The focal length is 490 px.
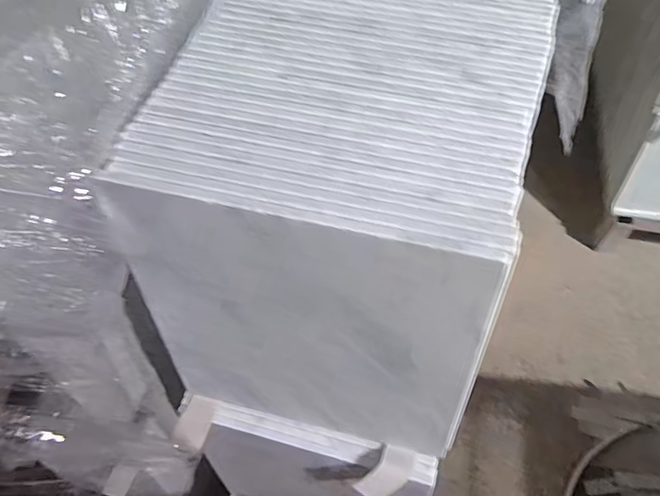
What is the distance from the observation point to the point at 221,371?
0.535m

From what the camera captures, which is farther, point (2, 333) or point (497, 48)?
point (2, 333)

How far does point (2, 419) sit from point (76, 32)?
43.3 centimetres

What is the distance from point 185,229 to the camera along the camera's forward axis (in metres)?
0.383

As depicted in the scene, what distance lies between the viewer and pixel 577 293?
1.402 meters

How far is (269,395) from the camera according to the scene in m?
0.526

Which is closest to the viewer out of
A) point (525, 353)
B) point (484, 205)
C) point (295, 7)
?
point (484, 205)

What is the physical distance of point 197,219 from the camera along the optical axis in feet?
1.216

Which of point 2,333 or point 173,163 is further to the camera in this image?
point 2,333

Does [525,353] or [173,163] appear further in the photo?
[525,353]

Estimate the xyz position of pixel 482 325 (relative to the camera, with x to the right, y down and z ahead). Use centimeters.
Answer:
(11.5, 5.8, 35.5)

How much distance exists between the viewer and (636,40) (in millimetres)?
1352

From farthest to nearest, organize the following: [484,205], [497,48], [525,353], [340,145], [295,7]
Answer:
[525,353]
[295,7]
[497,48]
[340,145]
[484,205]

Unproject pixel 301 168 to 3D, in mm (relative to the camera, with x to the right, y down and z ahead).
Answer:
(-18, -57, 370)

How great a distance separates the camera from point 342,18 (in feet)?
1.534

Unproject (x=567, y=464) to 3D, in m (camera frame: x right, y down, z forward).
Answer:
(0.600, 0.544, 1.154)

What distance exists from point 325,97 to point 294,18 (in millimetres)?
115

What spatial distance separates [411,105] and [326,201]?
11.7 centimetres

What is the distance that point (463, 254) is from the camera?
0.315m

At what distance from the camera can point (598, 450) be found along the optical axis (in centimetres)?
116.8

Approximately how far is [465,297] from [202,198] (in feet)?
0.649

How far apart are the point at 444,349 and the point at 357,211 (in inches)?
5.37

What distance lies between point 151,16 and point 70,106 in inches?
4.93
